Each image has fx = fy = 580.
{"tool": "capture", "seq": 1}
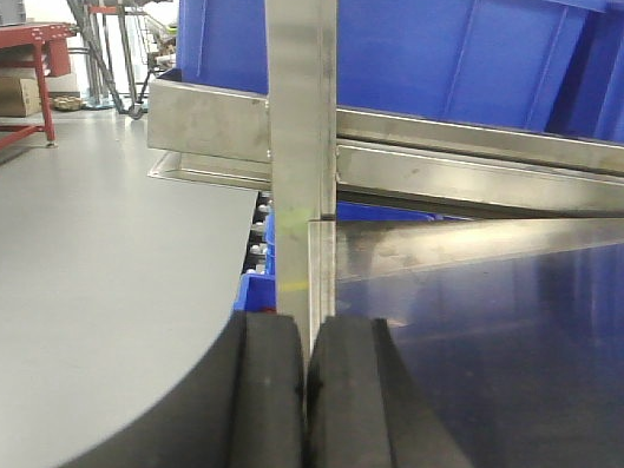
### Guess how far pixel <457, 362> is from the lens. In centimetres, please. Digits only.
35.6

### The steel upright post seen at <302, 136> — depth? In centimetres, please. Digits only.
52.8

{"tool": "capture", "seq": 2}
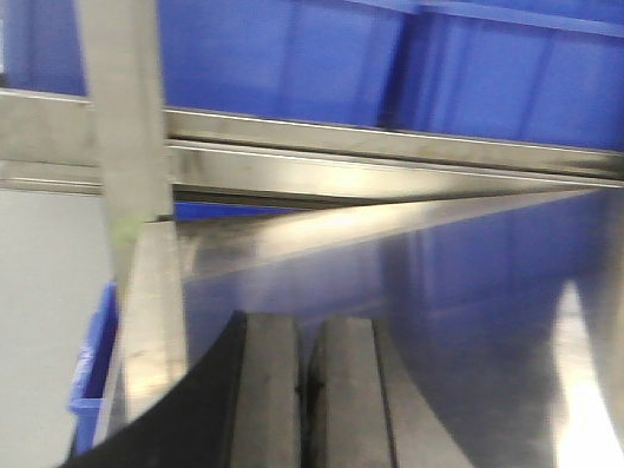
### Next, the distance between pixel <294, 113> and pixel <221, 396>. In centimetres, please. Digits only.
63.8

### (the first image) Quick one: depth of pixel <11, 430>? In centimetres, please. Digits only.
147.2

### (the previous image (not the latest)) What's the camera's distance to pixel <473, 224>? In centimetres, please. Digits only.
71.3

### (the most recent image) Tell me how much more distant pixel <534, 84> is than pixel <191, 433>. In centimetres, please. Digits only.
63.7

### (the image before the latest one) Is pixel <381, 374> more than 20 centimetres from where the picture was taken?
No.

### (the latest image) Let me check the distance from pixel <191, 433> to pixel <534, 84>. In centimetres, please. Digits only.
72.7

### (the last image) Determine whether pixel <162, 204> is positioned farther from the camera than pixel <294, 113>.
No.

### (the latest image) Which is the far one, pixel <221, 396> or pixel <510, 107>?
pixel <510, 107>

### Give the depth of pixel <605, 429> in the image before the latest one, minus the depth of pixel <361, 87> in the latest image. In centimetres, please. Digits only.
-40.0

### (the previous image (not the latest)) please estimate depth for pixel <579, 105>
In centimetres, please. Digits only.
71.6

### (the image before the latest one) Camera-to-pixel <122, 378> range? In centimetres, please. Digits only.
167.8

